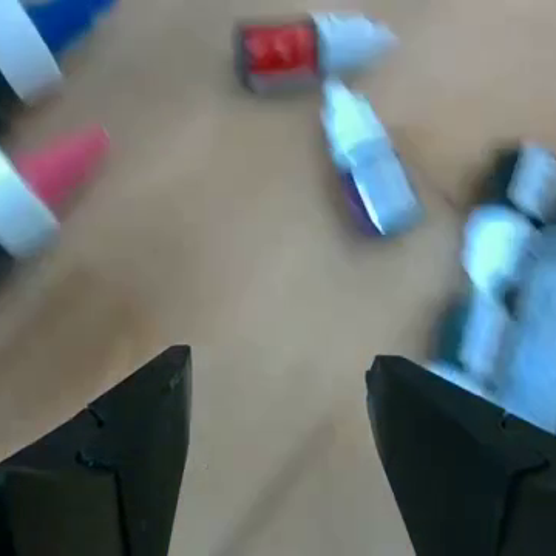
For pointing straight at the white cap at (x=8, y=209), is the needed shift up or down in the camera frame?
(A) down
(B) up

(B) up

How far do the fingertips need to slide left or right to match up with the white cap at (x=8, y=209)?
(A) right 0.07 m
(B) left 0.07 m

(B) left 0.07 m

How far would the fingers have to move in a straight line to touch the red label at (x=280, y=45)?
(A) 0.17 m
(B) 0.55 m
(C) 0.31 m
(D) 0.10 m

(D) 0.10 m

Compute the depth of the white cap at (x=8, y=209) in camera coordinates.
(A) 0.12 m
(B) 0.25 m

(A) 0.12 m

